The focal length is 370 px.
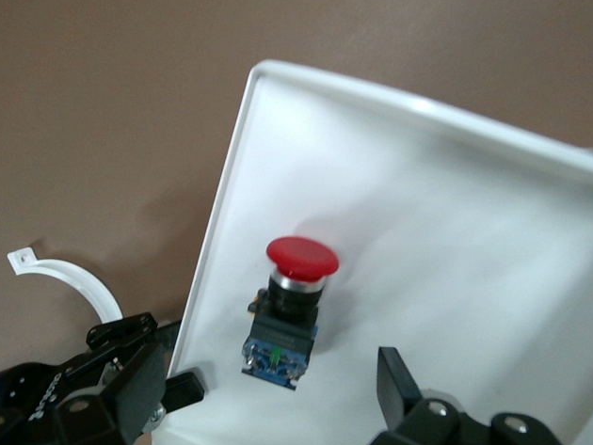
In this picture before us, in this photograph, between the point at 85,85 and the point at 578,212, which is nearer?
the point at 578,212

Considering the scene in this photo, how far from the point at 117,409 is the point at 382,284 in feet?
0.499

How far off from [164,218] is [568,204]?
342 millimetres

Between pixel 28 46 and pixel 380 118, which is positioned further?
pixel 28 46

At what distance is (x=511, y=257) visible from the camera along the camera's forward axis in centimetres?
20.0

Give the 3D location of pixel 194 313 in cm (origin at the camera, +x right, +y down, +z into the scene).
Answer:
(-7.0, 6.2, 24.8)

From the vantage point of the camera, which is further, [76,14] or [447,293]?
[76,14]

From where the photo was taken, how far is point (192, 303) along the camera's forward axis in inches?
9.52

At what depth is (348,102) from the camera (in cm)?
19.7

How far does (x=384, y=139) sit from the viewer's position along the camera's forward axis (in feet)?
0.647

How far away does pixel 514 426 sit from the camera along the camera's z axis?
9.4 centimetres

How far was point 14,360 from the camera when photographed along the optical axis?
46.5 centimetres

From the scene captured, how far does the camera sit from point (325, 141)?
0.203m

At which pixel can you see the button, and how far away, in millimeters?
(290, 311), 204 millimeters

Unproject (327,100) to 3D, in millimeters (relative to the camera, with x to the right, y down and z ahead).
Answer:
(17, -67, 198)

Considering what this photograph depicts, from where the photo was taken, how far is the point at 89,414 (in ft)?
0.339

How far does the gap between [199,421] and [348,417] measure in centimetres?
11.6

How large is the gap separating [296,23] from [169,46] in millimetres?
121
